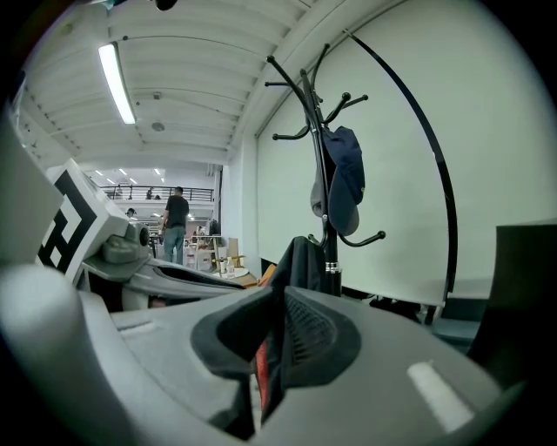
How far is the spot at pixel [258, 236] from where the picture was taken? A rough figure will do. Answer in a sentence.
From the viewpoint of this photo, the spot at pixel [258, 236] is 170cm away.

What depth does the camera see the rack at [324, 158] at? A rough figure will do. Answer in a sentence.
The rack at [324, 158] has a depth from the camera of 30cm.

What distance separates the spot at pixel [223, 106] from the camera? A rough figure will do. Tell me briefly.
The depth of the spot at pixel [223, 106] is 153cm.

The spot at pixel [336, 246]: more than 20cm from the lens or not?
yes

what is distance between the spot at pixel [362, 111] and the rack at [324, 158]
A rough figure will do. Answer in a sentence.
A straight line from the spot at pixel [362, 111] to the rack at [324, 158] would be 61cm long.

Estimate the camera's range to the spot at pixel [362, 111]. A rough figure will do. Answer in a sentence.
The spot at pixel [362, 111] lies at roughly 53cm from the camera.

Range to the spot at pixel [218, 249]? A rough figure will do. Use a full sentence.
The distance between the camera and the spot at pixel [218, 249] comes out to 270cm.

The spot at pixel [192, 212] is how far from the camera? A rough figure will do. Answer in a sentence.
The estimated depth of the spot at pixel [192, 212] from the camera is 692cm.

